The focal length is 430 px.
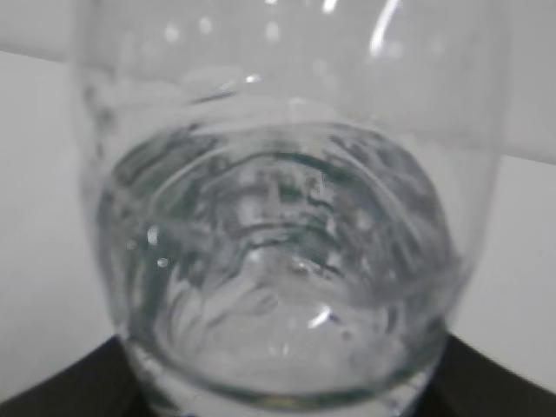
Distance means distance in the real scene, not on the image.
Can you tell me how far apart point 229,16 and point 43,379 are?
346mm

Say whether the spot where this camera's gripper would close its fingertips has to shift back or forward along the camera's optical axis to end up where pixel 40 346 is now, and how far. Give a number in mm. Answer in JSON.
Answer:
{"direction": "forward", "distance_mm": 163}

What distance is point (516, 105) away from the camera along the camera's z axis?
47.7 cm

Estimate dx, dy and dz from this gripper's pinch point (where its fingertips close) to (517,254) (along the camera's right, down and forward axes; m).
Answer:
(0.211, 0.029, 0.259)

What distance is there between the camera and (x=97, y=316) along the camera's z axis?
304 mm

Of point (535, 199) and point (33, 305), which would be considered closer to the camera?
point (33, 305)

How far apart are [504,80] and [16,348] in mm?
489

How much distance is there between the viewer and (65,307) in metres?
0.307

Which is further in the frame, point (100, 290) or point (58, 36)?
point (58, 36)

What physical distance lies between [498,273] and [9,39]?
669 millimetres

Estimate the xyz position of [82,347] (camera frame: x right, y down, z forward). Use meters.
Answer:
(-0.131, 0.103, 0.285)

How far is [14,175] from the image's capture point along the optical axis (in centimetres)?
40.9

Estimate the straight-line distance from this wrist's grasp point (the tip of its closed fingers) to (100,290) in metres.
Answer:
0.243

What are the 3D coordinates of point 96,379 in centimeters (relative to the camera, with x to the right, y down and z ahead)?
(-2.9, 3.0, 6.9)

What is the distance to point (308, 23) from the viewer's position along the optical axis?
0.413m

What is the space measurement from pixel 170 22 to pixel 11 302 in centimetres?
29.6

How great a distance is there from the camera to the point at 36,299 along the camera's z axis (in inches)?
12.22

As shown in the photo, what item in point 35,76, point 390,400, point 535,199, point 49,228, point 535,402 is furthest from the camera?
point 35,76

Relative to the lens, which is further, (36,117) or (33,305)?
(36,117)

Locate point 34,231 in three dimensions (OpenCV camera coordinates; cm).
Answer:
(-20.5, 3.2, 35.8)

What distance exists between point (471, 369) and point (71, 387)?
6.4cm

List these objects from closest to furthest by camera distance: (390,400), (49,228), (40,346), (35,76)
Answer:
(390,400) < (40,346) < (49,228) < (35,76)

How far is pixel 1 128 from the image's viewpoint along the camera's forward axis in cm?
46.5

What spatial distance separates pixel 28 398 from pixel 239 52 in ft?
1.338

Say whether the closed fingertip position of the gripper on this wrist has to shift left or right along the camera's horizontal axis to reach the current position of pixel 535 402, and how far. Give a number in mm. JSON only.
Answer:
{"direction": "right", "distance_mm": 37}

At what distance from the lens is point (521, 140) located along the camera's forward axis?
1.646 feet

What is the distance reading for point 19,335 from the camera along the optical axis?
288 mm
